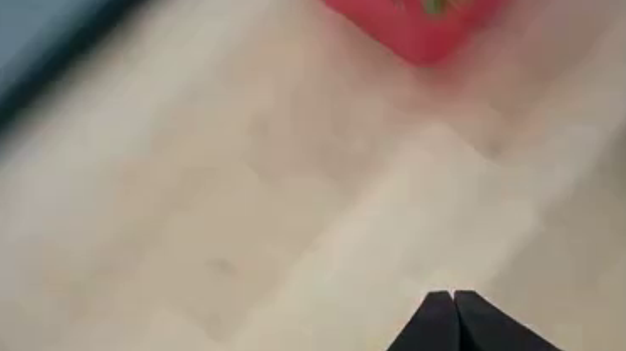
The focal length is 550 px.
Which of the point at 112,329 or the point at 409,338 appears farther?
the point at 112,329

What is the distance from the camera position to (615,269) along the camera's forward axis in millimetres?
301

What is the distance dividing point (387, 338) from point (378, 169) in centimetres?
10.5

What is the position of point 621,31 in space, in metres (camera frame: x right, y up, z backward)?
(0.206, 0.097, -0.347)

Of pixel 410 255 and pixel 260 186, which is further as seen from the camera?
pixel 260 186

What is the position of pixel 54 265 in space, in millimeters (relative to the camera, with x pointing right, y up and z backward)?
(-161, -58, -368)

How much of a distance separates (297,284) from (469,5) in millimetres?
194

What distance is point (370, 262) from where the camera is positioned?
13.03 inches

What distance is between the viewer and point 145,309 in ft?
1.142

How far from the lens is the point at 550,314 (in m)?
0.301

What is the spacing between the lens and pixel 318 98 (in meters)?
0.371

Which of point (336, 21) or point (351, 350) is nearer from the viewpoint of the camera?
point (351, 350)

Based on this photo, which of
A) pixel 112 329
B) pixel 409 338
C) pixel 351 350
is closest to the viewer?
pixel 409 338

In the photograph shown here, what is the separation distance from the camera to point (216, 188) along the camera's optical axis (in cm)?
36.4

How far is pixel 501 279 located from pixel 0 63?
36.5 centimetres

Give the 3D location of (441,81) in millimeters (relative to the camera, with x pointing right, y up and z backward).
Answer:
(85, 61, -359)

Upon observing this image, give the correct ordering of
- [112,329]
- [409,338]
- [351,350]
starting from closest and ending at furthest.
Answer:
[409,338] → [351,350] → [112,329]

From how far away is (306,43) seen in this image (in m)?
0.386

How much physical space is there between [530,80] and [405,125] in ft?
0.288

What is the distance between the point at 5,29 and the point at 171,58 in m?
0.123

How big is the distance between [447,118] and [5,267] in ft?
0.975

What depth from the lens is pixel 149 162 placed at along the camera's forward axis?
0.378 meters

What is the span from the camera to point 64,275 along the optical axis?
36.5 centimetres
